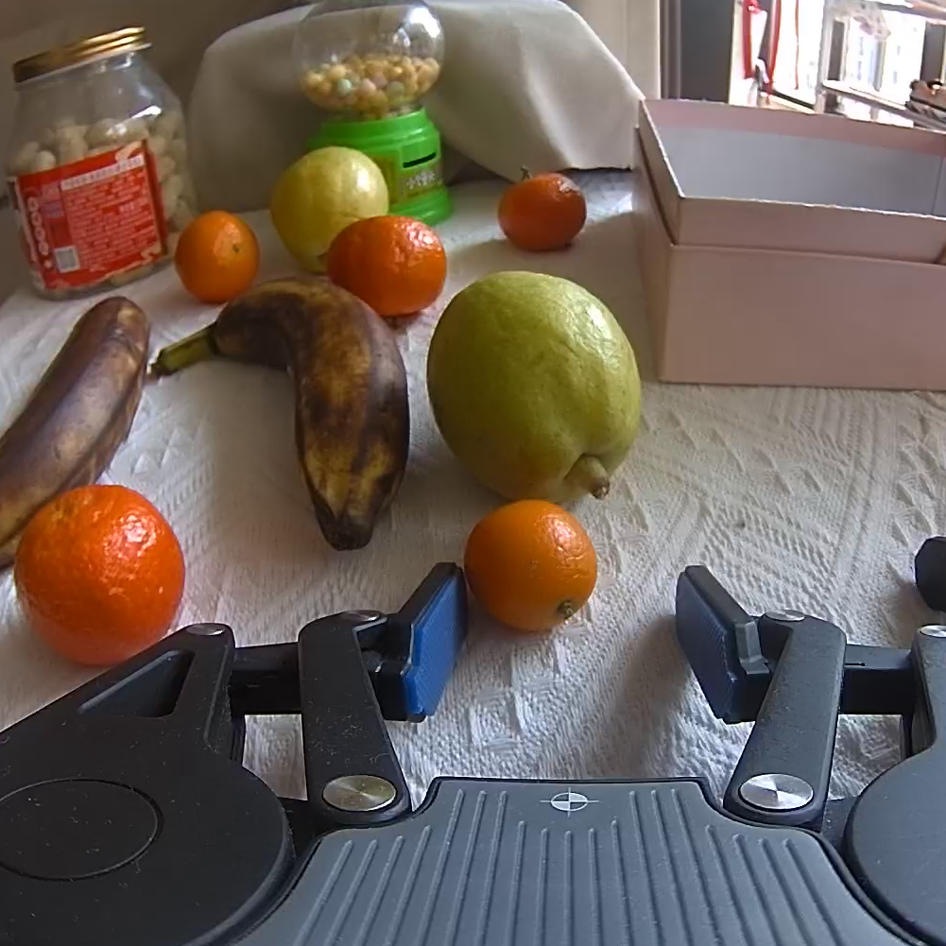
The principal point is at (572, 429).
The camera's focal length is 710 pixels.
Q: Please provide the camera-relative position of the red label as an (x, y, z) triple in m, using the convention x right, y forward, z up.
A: (-0.250, 0.297, 0.129)
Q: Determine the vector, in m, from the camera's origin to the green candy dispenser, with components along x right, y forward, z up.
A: (-0.101, 0.342, 0.171)
